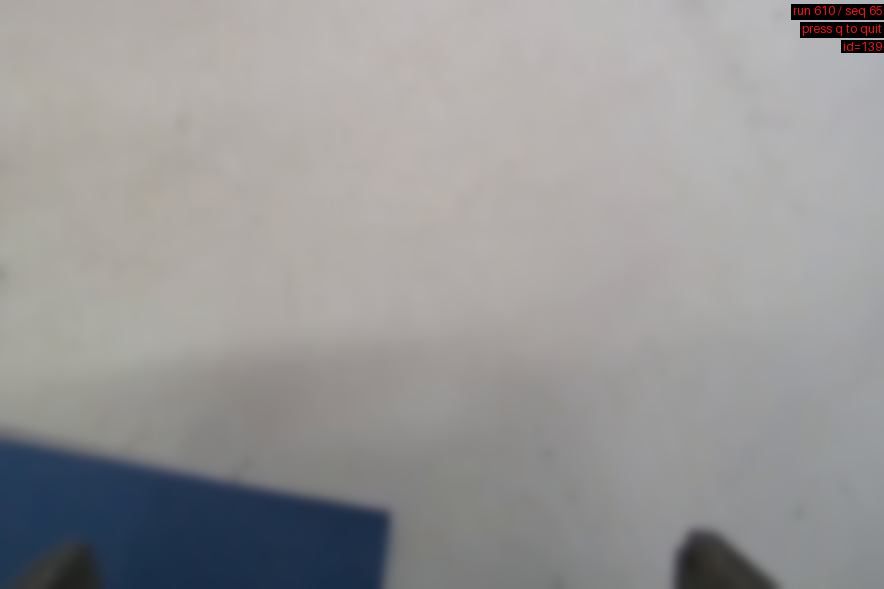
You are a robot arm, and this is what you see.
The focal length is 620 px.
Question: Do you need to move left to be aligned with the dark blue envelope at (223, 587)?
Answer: yep

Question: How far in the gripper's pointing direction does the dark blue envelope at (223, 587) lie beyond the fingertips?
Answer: 0.01 m

